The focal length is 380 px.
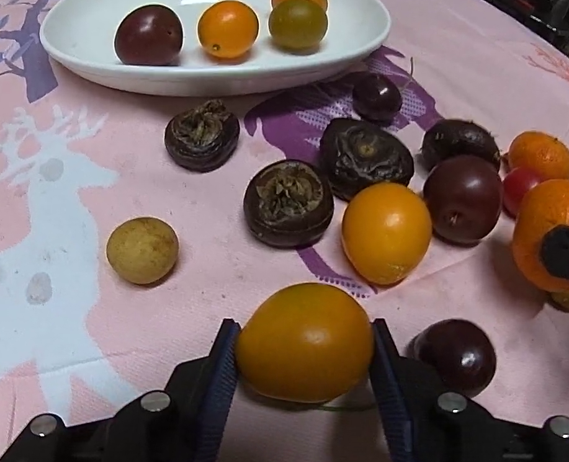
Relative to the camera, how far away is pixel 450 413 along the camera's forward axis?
7.0 cm

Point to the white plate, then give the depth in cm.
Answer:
[110, 67], 16.1 cm

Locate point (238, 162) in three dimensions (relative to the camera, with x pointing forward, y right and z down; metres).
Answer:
(0.182, -0.022, -0.033)

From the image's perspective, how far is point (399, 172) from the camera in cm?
16.3

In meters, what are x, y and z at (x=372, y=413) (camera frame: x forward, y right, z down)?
(0.117, 0.029, 0.062)

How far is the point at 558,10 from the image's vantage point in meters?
0.90

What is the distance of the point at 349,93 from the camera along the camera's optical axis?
229 millimetres

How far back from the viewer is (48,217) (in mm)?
148

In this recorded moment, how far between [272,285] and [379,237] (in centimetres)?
4.4

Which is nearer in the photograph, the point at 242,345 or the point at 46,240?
the point at 242,345

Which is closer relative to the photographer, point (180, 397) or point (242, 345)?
point (180, 397)

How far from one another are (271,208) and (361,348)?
0.07 m

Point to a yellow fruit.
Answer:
[305, 342]

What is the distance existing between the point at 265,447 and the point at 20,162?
180 mm

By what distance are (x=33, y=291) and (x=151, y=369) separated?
0.197 feet

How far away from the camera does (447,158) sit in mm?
169

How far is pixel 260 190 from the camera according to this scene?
0.15 meters

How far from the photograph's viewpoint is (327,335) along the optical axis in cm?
9.8

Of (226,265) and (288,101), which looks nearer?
(226,265)
